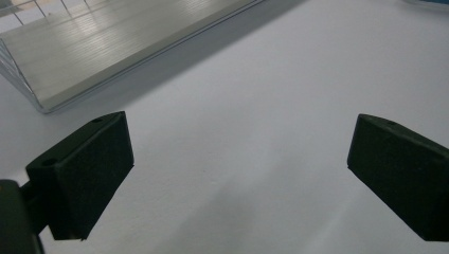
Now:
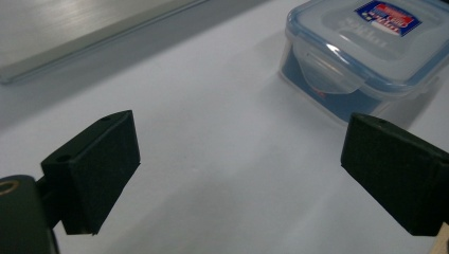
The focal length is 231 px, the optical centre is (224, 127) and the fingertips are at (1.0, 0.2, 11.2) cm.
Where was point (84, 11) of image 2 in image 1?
[110, 44]
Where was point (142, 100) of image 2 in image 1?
[165, 118]
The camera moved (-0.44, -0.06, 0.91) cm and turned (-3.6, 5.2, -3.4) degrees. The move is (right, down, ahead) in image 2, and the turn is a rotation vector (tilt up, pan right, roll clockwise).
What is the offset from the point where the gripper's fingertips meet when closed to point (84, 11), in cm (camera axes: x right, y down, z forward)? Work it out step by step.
In image 1: (110, 44)
Lens distortion: small
With the camera's turn undone = (110, 44) rotated by (3.6, -5.2, 3.4) degrees = (85, 15)
Shift in y = 15 - 11 = 4 px, too small to triangulate
Depth by eye ≈ 20.6 cm
Right of the camera ≈ -12.7 cm
Down from the camera ≈ -10.5 cm
Offset = (right, down, depth) - fingertips = (-12.7, -10.5, 20.6) - (1.0, 0.2, 11.2) = (-13.7, -10.7, 9.4) cm
If I closed now, would that point be between the fingertips? no
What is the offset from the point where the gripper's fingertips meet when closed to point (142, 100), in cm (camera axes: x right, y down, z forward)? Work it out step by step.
In image 1: (165, 118)
Lens distortion: small
With the camera's turn undone = (165, 118) rotated by (3.6, -5.2, 3.4) degrees = (143, 99)
Shift in x = 143 - 142 = 1 px, too small to triangulate
Depth by eye ≈ 17.2 cm
Right of the camera = (x - centre x) × depth / focal length = (142 - 224) × 17.2 / 231 = -6.1 cm
Down from the camera = (y - centre y) × depth / focal length = (100 - 127) × 17.2 / 231 = -2.0 cm
Offset = (right, down, depth) - fingertips = (-6.1, -2.0, 17.2) - (1.0, 0.2, 11.2) = (-7.1, -2.2, 6.0) cm
If I closed now, would that point be between the fingertips? no
